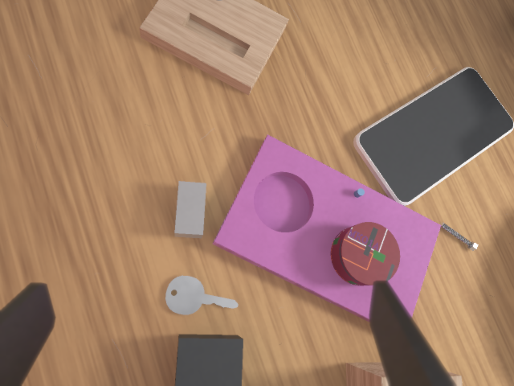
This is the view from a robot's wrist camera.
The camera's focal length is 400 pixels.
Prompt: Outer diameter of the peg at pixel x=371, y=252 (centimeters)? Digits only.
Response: 4

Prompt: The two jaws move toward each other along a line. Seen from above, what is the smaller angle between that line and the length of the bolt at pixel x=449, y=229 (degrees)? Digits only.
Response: 34

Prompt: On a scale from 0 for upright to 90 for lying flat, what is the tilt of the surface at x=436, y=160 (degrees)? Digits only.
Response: 90

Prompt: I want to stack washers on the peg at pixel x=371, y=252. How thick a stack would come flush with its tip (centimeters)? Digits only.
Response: 2

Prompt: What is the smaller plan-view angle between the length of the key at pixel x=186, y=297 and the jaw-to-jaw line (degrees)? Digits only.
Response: 12

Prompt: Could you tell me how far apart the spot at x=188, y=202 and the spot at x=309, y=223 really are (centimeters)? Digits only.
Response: 9

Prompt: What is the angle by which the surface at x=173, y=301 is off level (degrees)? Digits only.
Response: 0

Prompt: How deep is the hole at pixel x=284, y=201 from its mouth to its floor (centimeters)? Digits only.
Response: 1

